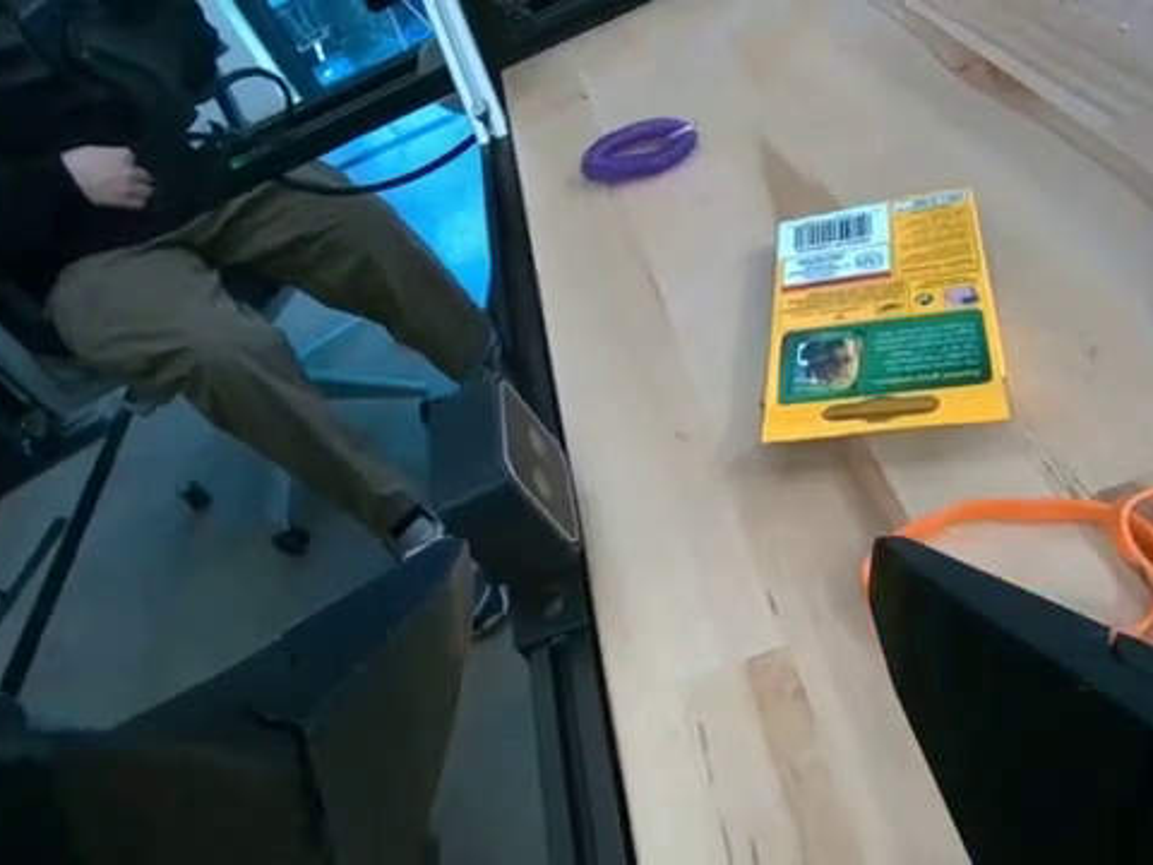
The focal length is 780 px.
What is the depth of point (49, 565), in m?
1.868
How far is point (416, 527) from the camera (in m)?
1.287
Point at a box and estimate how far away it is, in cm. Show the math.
Position in the image: (882, 325)
Opposite edges: (773, 325), (992, 304)
Span in pixels = √((992 - 773)² + (325 - 304)²) = 220 px
Physical span ≈ 7.0 cm
Distance = focal length × physical span / span in pixels = 780 × 7.0 / 220 = 24.8 cm
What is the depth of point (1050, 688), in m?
0.070
